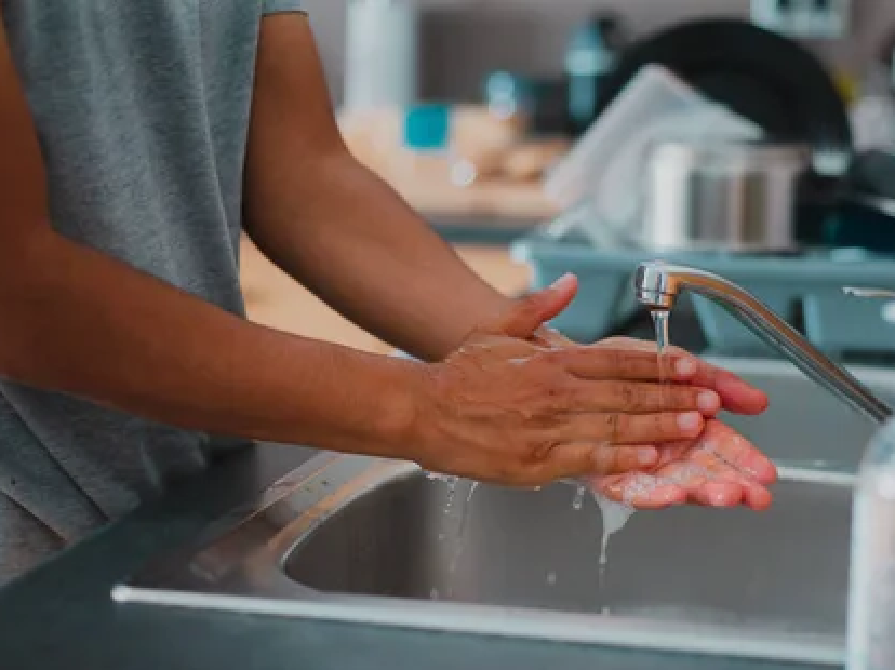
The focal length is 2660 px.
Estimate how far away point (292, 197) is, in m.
1.721
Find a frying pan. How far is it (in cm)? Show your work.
Location: (751, 83)
Opposite edges: (647, 37), (850, 128)
Apparent size = √((850 - 647)² + (128 - 37)²) = 222 px
Physical size ≈ 21.9 cm
Distance from the camera = focal length × physical size / apparent size = 2660 × 21.9 / 222 = 262.4 cm
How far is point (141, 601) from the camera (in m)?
1.377
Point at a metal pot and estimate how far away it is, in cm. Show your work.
Location: (720, 197)
Opposite edges: (645, 204), (796, 191)
Apparent size = √((796 - 645)² + (204 - 191)²) = 152 px
Physical size ≈ 12.5 cm
Distance from the camera = focal length × physical size / apparent size = 2660 × 12.5 / 152 = 218.8 cm
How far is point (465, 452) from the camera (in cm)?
148.5
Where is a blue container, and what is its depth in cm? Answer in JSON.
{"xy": [785, 295], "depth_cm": 213.3}
